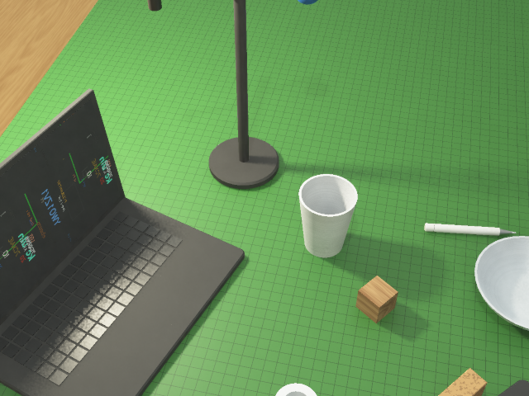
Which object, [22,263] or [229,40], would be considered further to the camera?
[229,40]

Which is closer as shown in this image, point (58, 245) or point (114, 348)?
point (114, 348)

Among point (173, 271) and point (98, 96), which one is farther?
point (98, 96)

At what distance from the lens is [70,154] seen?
94.6 centimetres

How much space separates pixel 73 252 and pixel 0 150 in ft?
0.90

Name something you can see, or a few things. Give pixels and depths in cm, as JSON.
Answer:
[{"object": "block", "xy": [376, 299], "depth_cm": 92.5}, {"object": "laptop", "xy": [92, 268], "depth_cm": 98.8}]

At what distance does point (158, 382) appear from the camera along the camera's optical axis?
883 millimetres

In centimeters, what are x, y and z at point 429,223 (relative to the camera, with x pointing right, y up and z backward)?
(23.9, -3.8, -104.6)

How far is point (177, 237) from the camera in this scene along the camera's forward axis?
1028 millimetres

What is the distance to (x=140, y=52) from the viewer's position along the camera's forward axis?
1.36m

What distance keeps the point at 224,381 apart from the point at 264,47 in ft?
2.31

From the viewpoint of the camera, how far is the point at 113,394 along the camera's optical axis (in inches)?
33.81

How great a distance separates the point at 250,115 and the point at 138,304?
16.62 inches

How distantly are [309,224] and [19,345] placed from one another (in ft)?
1.32

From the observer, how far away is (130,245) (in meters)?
1.02

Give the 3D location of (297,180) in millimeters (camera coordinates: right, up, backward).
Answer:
(51, 28, -1124)

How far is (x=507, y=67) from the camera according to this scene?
132.6 centimetres

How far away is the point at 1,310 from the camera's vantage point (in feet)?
3.01
